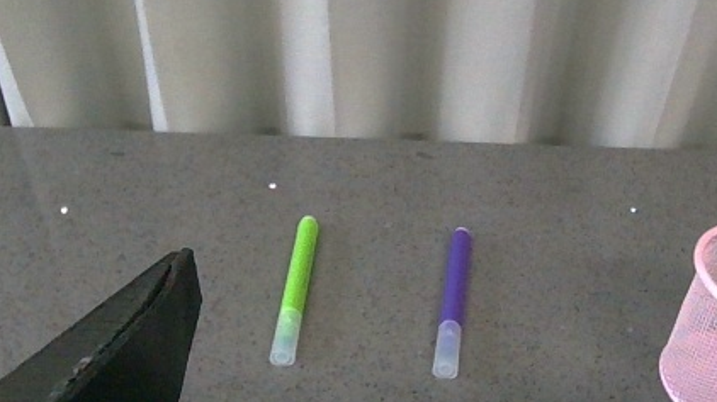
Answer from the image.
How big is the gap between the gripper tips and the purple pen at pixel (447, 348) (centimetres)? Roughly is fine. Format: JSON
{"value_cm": 35}

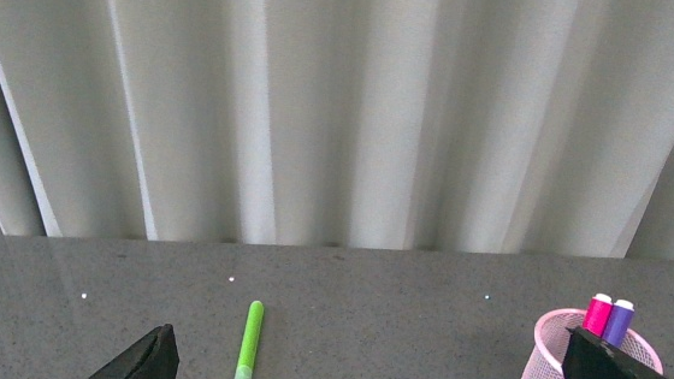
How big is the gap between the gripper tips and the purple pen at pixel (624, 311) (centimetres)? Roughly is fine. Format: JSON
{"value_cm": 32}

